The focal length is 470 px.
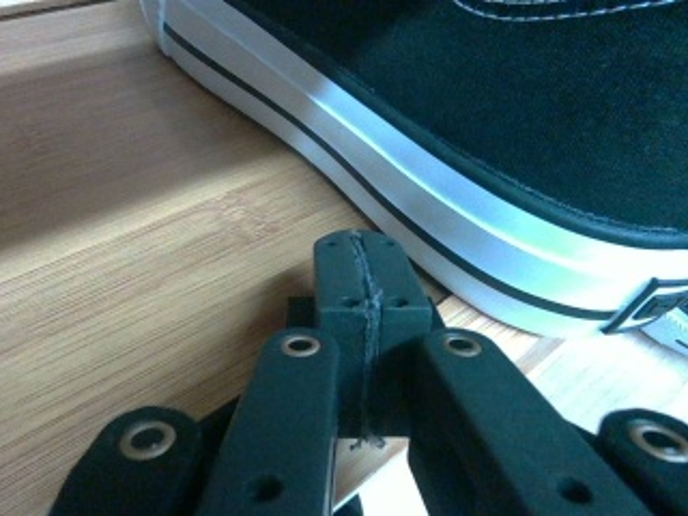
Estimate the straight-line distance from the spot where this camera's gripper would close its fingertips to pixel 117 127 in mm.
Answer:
96

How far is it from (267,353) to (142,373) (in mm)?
43

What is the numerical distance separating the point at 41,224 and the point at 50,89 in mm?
64

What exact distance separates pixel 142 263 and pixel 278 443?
77mm

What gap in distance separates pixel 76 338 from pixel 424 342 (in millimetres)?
76

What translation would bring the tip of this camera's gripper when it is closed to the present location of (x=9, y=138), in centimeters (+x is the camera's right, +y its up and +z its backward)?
(-10.3, 4.4, -2.0)

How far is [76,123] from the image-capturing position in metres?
0.14

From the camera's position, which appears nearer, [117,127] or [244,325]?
[244,325]

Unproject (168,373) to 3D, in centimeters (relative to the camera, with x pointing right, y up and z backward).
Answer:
(-3.8, -2.5, -9.8)

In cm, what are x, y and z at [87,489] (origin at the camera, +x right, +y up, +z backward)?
(-2.7, -2.5, -4.7)

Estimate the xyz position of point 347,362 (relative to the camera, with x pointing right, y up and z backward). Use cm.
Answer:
(0.0, -1.8, -7.9)

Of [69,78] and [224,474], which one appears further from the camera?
[69,78]

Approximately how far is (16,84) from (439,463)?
175 millimetres

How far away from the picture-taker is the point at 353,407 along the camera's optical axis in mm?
80

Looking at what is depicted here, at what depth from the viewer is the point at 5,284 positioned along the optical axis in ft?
0.34

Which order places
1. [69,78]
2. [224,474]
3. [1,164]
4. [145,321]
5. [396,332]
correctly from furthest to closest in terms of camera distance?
1. [69,78]
2. [1,164]
3. [145,321]
4. [396,332]
5. [224,474]

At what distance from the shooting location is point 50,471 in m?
0.08

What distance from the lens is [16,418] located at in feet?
0.28

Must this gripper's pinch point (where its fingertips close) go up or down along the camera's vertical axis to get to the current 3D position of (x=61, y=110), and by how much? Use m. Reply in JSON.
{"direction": "up", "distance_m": 0.056}

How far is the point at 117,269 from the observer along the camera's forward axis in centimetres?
11.2

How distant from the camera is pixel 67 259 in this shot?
11.2 centimetres

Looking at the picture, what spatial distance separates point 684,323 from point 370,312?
353 mm

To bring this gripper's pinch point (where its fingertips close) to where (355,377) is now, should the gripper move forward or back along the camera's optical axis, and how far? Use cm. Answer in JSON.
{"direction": "back", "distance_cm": 3.5}

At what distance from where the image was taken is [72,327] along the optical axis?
100mm

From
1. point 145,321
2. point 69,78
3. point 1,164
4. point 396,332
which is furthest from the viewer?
point 69,78

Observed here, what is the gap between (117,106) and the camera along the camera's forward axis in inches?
6.04
